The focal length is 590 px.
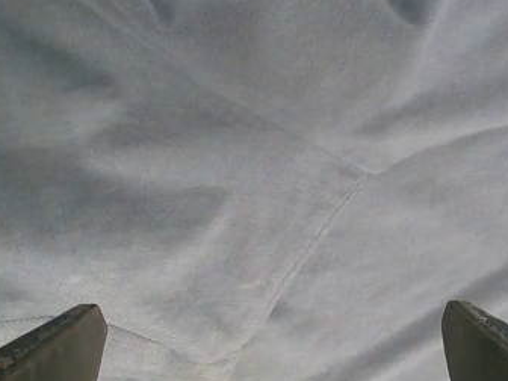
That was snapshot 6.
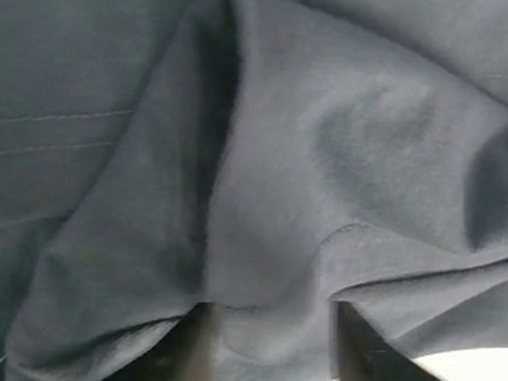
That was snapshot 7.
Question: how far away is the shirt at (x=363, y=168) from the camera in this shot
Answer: Around 131 mm.

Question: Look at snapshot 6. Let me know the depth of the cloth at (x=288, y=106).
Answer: Roughly 189 mm.

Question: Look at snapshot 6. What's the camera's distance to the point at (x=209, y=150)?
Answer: Maybe 190 mm.

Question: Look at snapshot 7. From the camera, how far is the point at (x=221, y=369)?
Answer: I'd say 167 mm.

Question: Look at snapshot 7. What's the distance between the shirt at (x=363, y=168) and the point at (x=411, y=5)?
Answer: Around 35 mm, point to point.

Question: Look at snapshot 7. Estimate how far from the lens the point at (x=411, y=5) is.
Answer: Estimated at 125 mm.

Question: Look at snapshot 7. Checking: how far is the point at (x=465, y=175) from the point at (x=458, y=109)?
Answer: About 20 mm, straight-line.

